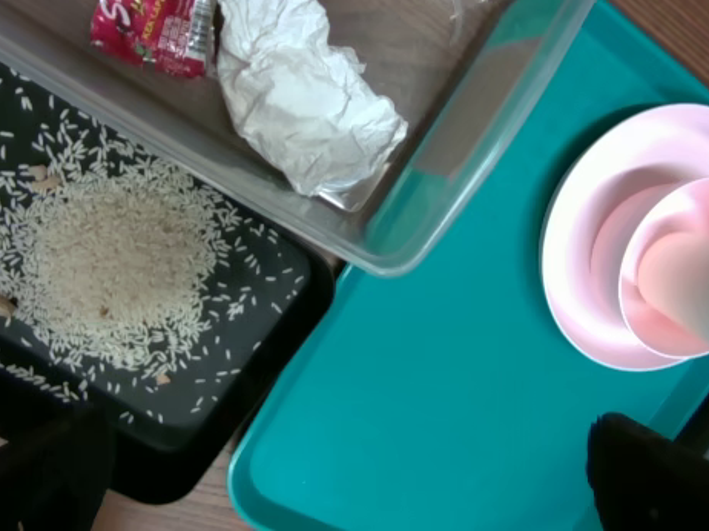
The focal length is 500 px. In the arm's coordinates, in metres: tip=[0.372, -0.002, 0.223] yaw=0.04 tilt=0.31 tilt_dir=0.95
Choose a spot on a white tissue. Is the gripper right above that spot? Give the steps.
White tissue: at (326, 129)
Where the gripper would land: (282, 233)
Gap right in the image ≈ 0.021 m
Gap up in the image ≈ 0.062 m
Image right, in the arm's axes = (cos(yaw), sin(yaw)) = (cos(0.04), sin(0.04)) = (0.999, 0.040)
Image up, in the arm's axes = (-sin(yaw), cos(yaw)) = (-0.040, 0.999)
Move = gap right * image right + gap up * image up = 0.021 * (0.999, 0.040) + 0.062 * (-0.040, 0.999) = (0.018, 0.063) m
Target = tip + move = (0.372, -0.002) + (0.018, 0.063) = (0.390, 0.061) m
Length of the move = sqrt(0.018^2 + 0.063^2) = 0.066 m
Lined up (within 0.02 m)? 0.066 >= 0.02, so no
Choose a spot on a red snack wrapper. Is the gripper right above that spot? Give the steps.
Red snack wrapper: at (152, 19)
Where the gripper would land: (282, 233)
Gap right in the image ≈ -0.066 m
Gap up in the image ≈ 0.118 m
Image right, in the arm's axes = (cos(yaw), sin(yaw)) = (cos(0.04), sin(0.04)) = (0.999, 0.040)
Image up, in the arm's axes = (-sin(yaw), cos(yaw)) = (-0.040, 0.999)
Move = gap right * image right + gap up * image up = -0.066 * (0.999, 0.040) + 0.118 * (-0.040, 0.999) = (-0.071, 0.115) m
Target = tip + move = (0.372, -0.002) + (-0.071, 0.115) = (0.301, 0.113) m
Length of the move = sqrt((-0.071)^2 + 0.115^2) = 0.135 m
Lined up (within 0.02 m)? 0.135 >= 0.02, so no
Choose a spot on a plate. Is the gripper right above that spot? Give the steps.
Plate: at (683, 140)
Where the gripper would land: (282, 233)
Gap right in the image ≈ 0.264 m
Gap up in the image ≈ 0.062 m
Image right, in the arm's axes = (cos(yaw), sin(yaw)) = (cos(0.04), sin(0.04)) = (0.999, 0.040)
Image up, in the arm's axes = (-sin(yaw), cos(yaw)) = (-0.040, 0.999)
Move = gap right * image right + gap up * image up = 0.264 * (0.999, 0.040) + 0.062 * (-0.040, 0.999) = (0.261, 0.072) m
Target = tip + move = (0.372, -0.002) + (0.261, 0.072) = (0.633, 0.070) m
Length of the move = sqrt(0.261^2 + 0.072^2) = 0.271 m
Lined up (within 0.02 m)? 0.271 >= 0.02, so no
